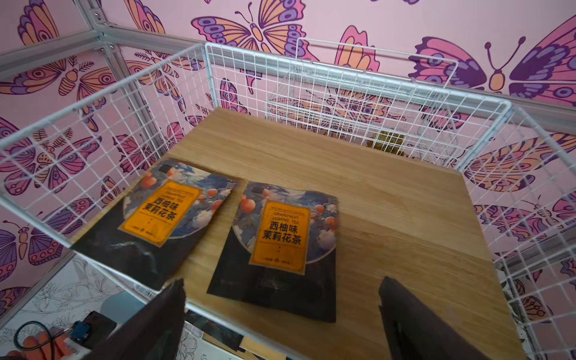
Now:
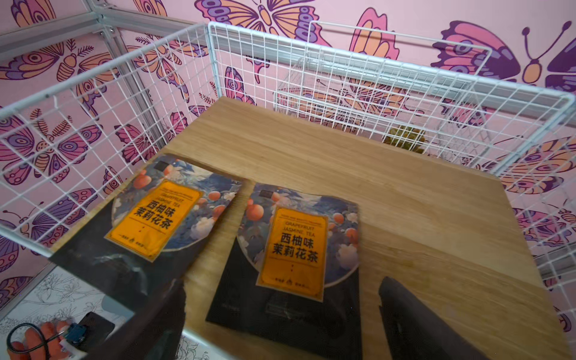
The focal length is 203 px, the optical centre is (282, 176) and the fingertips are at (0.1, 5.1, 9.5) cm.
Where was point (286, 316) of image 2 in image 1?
[274, 287]
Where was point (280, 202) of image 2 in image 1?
[269, 196]
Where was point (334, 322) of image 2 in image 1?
[314, 290]
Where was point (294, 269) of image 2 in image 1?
[281, 250]
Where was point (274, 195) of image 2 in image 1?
[264, 191]
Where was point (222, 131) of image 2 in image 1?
[218, 138]
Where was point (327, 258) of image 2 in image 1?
[309, 240]
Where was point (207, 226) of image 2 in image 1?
[207, 217]
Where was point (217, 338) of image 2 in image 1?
[216, 306]
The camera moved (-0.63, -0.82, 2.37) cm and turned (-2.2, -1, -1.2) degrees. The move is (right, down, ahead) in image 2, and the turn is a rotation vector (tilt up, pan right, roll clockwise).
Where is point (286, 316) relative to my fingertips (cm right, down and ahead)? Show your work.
In image 1: (274, 287)
Lens distortion: small
With the camera's turn undone = (274, 287) rotated by (2.2, 1, 1.2) degrees = (275, 277)
Parallax in y = 277 - 316 = -39 px
Pixels from centre = 277 - 176 = 101 px
Depth = (focal length × move down - pixels from centre × move ahead) / parallax = (203 × (-0.82) - 101 × 2.37) / (-39) = (-166.46 - 239.37) / (-39) = -405.83 / (-39) = 10.4 cm
Right of the camera ≈ 0.2 cm
Down from the camera ≈ 6.7 cm
From the fingertips = (right, down, depth) - fingertips = (0.2, 6.7, 10.4) - (0.1, 5.1, 9.5) = (0.1, 1.6, 0.9) cm
Between the fingers? no
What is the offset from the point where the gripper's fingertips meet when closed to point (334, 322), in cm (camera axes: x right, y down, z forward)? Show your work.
In image 1: (314, 290)
Lens distortion: small
With the camera's turn undone = (314, 290) rotated by (2.2, 1, 1.2) degrees = (315, 281)
Parallax in y = 281 - 322 = -41 px
Pixels from centre = 281 - 176 = 105 px
Depth = (focal length × move down - pixels from centre × move ahead) / parallax = (203 × (-0.82) - 105 × 2.37) / (-41) = (-166.46 - 248.85) / (-41) = -415.31 / (-41) = 10.1 cm
Right of the camera ≈ 2.6 cm
Down from the camera ≈ 6.8 cm
From the fingertips = (right, down, depth) - fingertips = (2.6, 6.8, 10.1) - (0.1, 5.1, 9.5) = (2.5, 1.7, 0.6) cm
Between the fingers? maybe
